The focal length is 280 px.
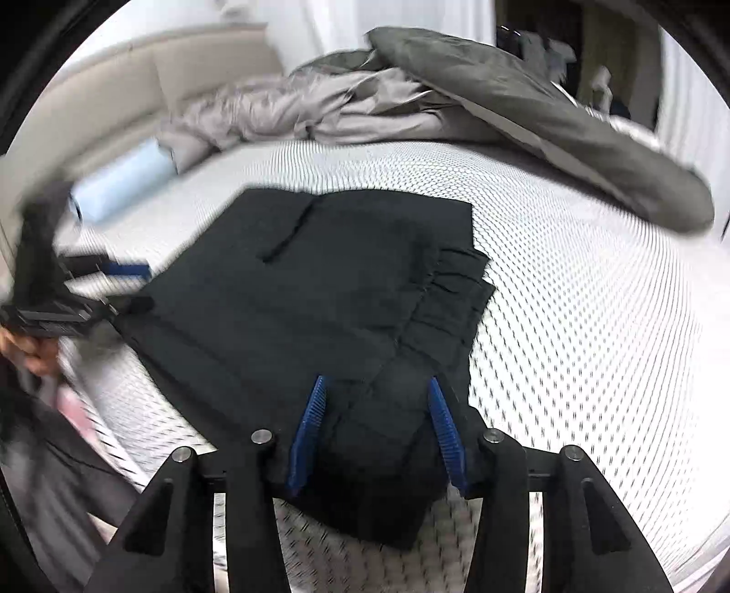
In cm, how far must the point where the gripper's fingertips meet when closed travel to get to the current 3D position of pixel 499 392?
8.2

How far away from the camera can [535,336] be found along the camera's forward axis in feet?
0.600

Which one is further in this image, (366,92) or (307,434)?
(366,92)

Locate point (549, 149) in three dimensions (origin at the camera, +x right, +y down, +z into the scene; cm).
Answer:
(36.6, -33.9, 42.2)

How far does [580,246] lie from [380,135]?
60.4cm

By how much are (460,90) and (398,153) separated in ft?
0.740

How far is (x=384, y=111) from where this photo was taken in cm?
62.3

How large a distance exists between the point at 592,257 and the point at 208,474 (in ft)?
1.272

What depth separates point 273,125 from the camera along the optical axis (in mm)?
744

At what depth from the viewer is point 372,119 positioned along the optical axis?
0.642 meters

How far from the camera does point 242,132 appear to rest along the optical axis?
78.7 centimetres

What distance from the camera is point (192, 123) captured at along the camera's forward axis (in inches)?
27.84

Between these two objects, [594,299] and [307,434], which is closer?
[307,434]

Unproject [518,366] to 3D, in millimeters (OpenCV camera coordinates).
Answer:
(97, 36, 167)

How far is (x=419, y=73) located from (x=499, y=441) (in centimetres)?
79.9

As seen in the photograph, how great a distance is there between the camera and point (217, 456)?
0.216ft

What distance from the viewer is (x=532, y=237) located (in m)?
0.281

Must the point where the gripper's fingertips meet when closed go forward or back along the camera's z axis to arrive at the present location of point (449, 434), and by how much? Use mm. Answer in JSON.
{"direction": "back", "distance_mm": 46}

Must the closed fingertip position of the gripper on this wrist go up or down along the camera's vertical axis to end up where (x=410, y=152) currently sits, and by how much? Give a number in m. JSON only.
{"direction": "up", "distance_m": 0.417}

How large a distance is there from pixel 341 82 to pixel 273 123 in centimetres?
26.4

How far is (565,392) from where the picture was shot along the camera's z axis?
149mm

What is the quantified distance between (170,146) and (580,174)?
1.240 m

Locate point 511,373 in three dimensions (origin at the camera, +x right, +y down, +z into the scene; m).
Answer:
(0.090, 0.040, 0.164)

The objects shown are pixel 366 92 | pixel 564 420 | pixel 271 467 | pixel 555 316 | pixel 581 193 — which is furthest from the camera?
pixel 366 92

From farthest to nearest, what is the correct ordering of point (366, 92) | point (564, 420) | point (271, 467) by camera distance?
point (366, 92) > point (564, 420) > point (271, 467)

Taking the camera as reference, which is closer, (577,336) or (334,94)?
(577,336)

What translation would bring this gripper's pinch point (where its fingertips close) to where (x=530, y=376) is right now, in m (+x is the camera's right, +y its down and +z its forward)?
(0.103, 0.006, 0.032)
